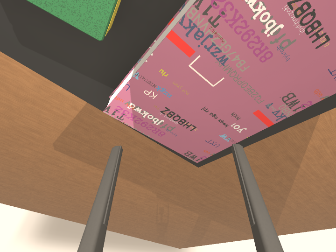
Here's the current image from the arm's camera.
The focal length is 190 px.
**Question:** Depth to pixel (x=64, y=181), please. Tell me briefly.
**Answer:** The camera is separated from pixel (x=64, y=181) by 2.432 meters.

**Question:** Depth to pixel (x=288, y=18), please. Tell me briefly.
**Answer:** The camera is separated from pixel (x=288, y=18) by 0.133 meters.

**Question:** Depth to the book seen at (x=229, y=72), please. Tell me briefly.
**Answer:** The camera is separated from the book seen at (x=229, y=72) by 0.167 meters.

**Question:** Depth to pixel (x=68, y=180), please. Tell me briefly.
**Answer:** The camera is separated from pixel (x=68, y=180) by 2.394 meters.

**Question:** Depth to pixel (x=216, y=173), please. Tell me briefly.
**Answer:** The camera is separated from pixel (x=216, y=173) by 2.057 meters.

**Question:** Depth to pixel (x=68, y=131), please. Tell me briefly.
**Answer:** The camera is separated from pixel (x=68, y=131) by 1.650 meters.

